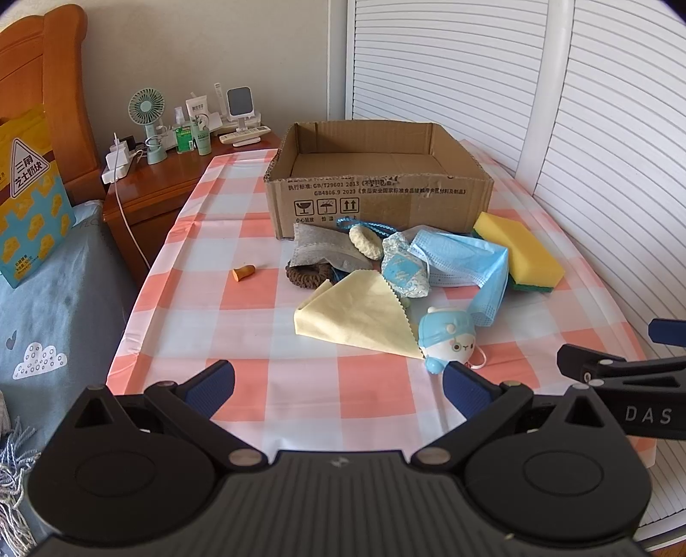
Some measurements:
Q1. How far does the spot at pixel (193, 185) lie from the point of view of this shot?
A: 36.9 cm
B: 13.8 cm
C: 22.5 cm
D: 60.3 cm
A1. D

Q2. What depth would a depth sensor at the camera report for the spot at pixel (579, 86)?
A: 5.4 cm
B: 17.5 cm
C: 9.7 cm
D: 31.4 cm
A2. D

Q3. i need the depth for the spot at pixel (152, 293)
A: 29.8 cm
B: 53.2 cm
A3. A

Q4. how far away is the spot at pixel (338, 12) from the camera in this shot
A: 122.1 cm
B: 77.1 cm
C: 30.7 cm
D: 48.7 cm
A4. B

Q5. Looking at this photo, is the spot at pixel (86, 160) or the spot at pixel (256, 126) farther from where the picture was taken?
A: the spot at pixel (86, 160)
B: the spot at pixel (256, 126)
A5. B

